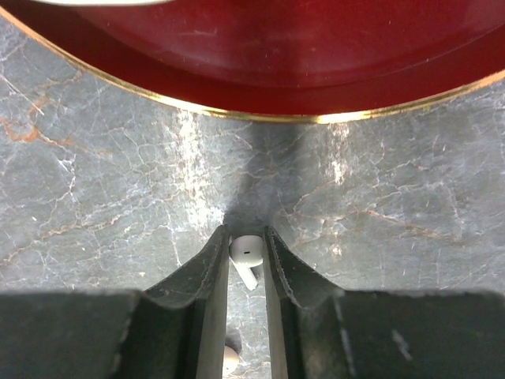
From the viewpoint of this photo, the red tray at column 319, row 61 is 11.9 centimeters away.
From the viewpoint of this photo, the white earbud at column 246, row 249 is 14.8 centimeters away.
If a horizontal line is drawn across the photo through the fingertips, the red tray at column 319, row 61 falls above it.
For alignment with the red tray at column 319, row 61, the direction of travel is right.
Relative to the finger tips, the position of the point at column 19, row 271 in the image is lower.
